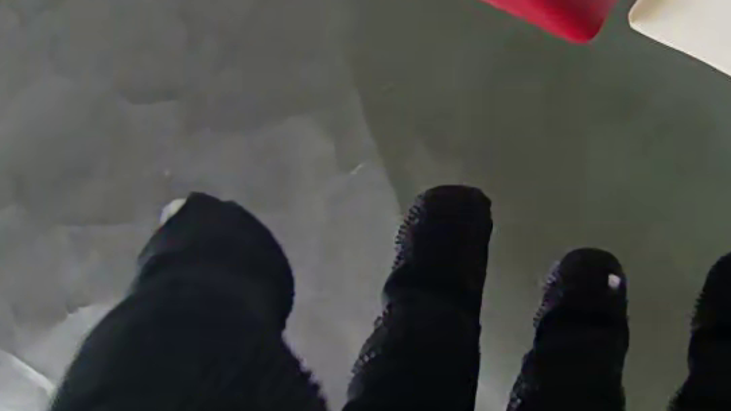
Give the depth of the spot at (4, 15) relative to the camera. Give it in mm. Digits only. 976
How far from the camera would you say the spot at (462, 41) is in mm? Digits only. 660
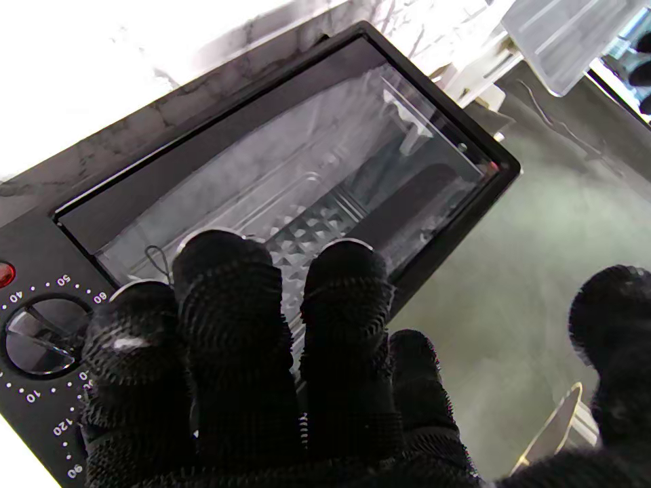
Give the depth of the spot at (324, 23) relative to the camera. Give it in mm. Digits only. 295
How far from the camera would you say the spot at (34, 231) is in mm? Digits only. 192
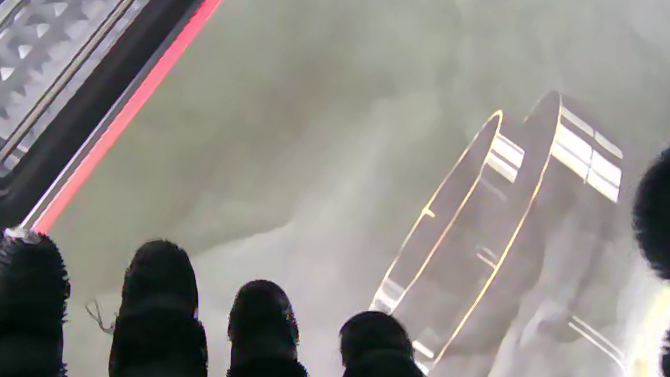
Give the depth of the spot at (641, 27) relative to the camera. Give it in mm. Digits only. 998
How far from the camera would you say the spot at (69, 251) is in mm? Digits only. 568
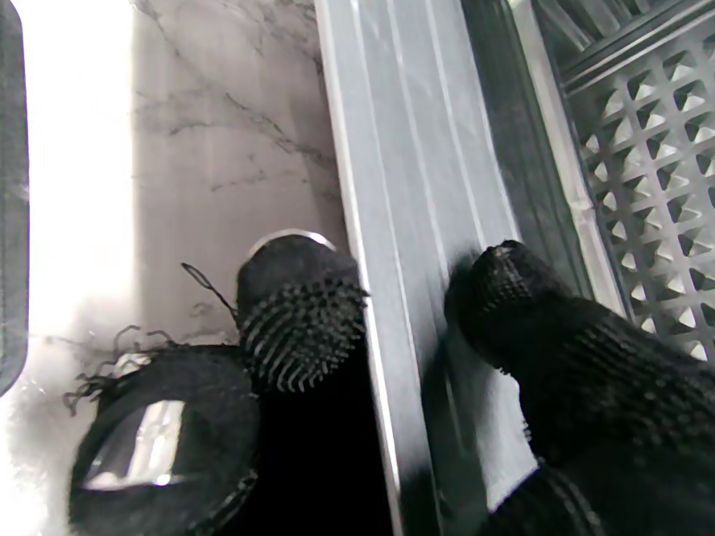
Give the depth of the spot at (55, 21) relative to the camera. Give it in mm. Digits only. 141
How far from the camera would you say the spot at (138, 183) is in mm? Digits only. 141
